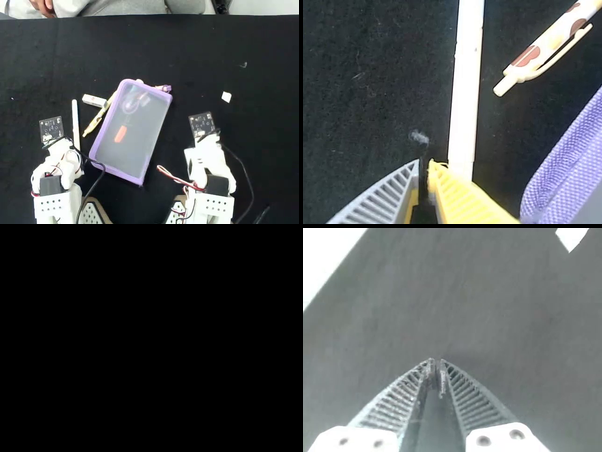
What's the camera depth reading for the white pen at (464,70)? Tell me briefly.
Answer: About 13.5cm from the camera.
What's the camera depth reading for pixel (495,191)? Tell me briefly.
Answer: About 13.2cm from the camera.
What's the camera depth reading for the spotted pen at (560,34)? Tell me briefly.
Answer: About 13.5cm from the camera.
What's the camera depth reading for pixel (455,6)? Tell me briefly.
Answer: About 14.0cm from the camera.
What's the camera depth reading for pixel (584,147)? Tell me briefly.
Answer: About 13.5cm from the camera.
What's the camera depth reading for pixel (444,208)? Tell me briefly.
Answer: About 9.7cm from the camera.
